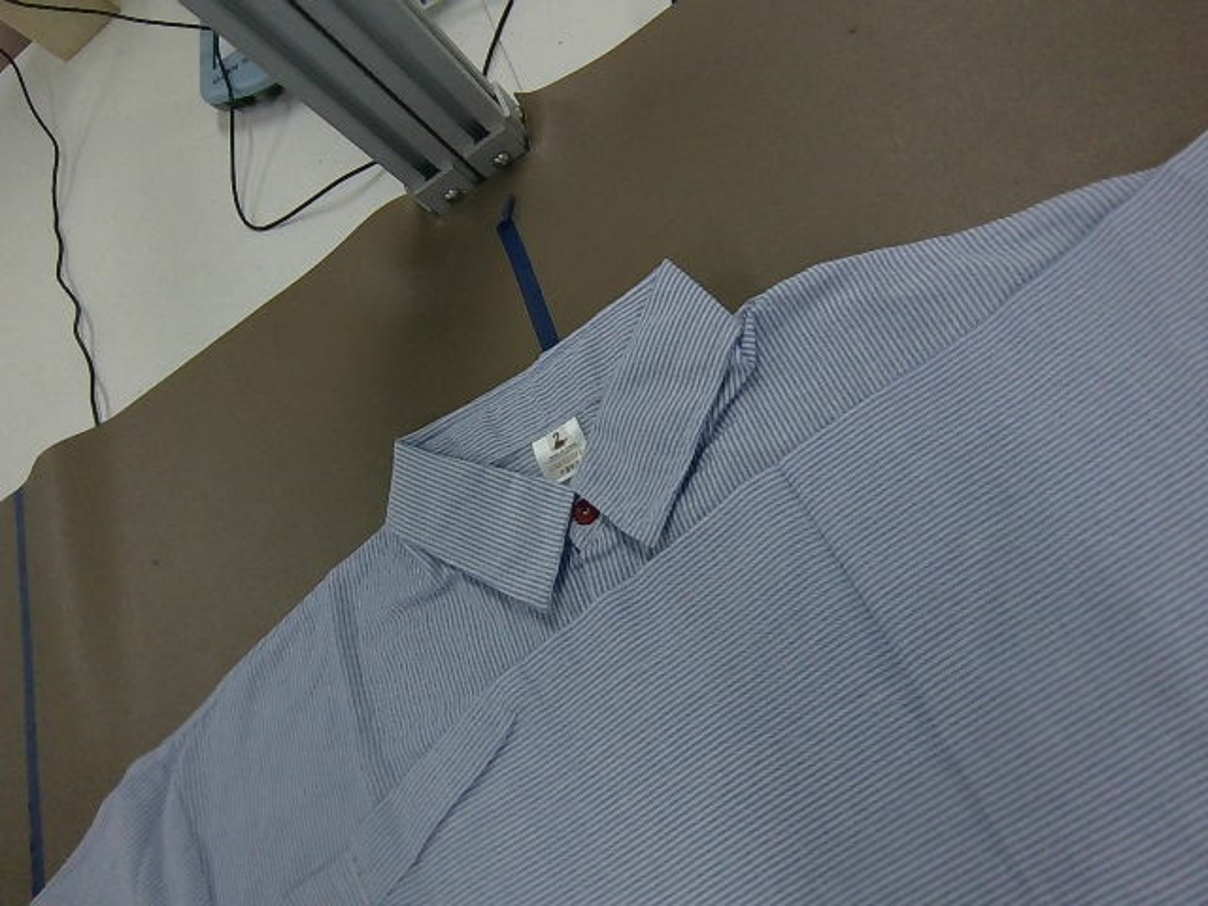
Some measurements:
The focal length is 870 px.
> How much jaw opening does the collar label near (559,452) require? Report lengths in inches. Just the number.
1.0
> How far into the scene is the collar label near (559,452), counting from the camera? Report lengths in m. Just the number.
0.397
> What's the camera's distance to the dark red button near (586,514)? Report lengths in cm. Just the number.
37.9
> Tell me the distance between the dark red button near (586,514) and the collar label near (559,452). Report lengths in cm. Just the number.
3.5
